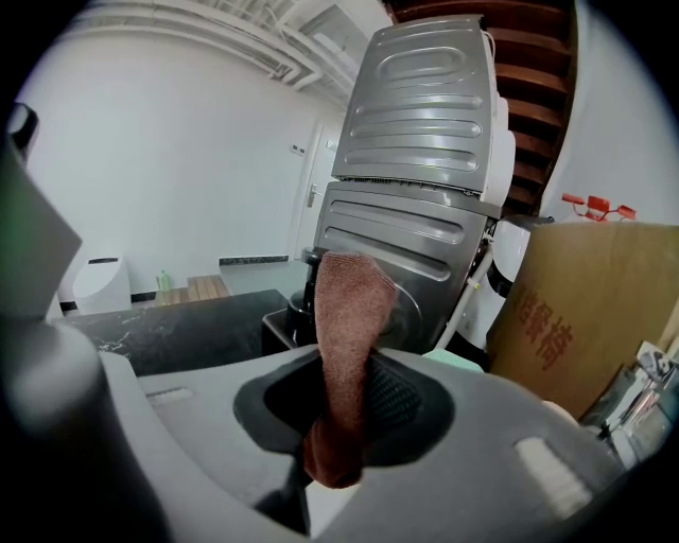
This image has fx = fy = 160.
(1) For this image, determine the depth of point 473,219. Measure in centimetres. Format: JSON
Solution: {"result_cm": 29.2}
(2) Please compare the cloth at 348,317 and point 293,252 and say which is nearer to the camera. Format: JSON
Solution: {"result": "cloth at 348,317"}
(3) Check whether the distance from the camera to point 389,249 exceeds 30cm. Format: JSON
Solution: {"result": true}
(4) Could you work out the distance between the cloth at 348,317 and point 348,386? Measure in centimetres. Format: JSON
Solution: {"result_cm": 4.4}
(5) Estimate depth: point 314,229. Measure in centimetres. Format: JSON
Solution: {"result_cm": 242.2}
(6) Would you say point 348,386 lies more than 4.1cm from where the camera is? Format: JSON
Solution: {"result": true}
